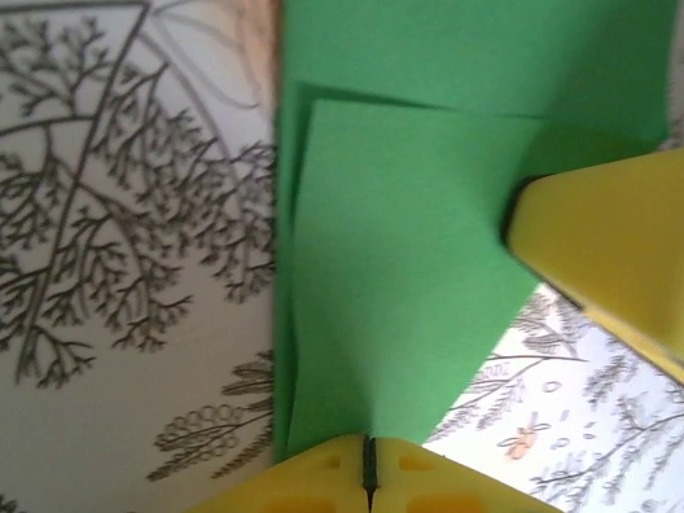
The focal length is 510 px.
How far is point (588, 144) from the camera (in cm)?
11.0
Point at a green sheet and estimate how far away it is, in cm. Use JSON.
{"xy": [566, 44], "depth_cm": 9.6}
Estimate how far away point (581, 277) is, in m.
0.086
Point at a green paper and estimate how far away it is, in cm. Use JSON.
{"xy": [411, 286], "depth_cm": 9.3}
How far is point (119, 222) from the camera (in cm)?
6.3
